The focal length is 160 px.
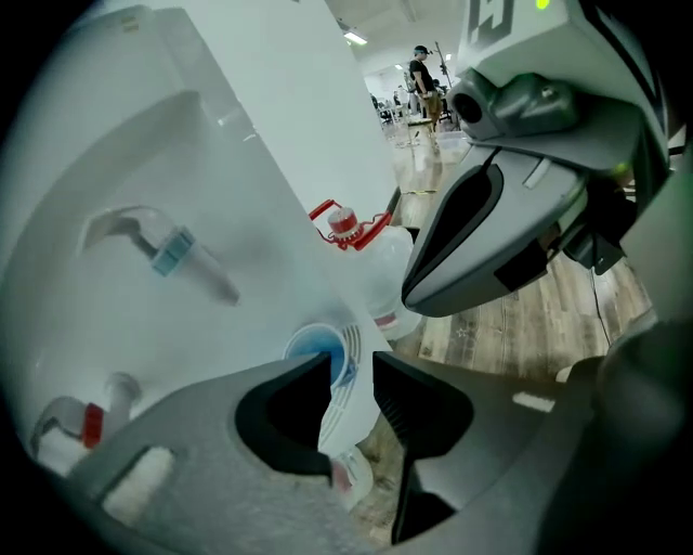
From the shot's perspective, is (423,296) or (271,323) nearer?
(423,296)

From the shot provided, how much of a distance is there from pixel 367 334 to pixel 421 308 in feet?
0.720

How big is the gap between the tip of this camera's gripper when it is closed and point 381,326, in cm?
41.9

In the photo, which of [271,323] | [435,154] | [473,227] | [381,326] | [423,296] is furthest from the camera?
[435,154]

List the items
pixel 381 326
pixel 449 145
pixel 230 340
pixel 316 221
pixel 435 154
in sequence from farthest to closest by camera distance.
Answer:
pixel 435 154
pixel 449 145
pixel 381 326
pixel 316 221
pixel 230 340

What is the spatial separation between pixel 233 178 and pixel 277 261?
78 millimetres

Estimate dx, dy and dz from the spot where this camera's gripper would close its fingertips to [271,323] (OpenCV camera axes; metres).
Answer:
(-0.084, -0.006, 0.036)

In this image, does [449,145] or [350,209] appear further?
[449,145]

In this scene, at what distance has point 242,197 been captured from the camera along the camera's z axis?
0.098 meters

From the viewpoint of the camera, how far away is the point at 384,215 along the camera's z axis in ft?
1.024

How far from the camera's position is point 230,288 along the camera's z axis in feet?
0.249

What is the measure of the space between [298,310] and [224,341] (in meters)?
0.081

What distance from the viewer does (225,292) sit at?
2.89 inches

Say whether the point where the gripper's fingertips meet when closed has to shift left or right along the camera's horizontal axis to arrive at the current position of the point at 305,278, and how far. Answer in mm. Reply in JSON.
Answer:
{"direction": "left", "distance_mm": 55}

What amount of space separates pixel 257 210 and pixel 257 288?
2.56 inches

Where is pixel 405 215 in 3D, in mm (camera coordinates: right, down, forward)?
(413, -441, 1141)

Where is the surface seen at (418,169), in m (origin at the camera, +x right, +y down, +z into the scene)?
(0.759, -1.161, 1.551)

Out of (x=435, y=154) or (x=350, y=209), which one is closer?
(x=350, y=209)

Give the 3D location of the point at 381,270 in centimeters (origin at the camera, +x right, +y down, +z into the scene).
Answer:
(7.7, -1.0, 38.8)

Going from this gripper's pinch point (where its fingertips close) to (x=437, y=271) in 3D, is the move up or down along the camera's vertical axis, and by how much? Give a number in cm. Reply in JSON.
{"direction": "up", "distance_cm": 5.5}

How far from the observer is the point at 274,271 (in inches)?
5.61

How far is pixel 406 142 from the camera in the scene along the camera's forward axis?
241.5 cm

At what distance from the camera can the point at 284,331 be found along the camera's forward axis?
0.523 feet

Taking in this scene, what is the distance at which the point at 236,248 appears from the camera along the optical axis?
110mm

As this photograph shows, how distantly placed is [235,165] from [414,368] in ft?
0.522

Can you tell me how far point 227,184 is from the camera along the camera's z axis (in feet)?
0.286

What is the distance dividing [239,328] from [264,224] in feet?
0.291
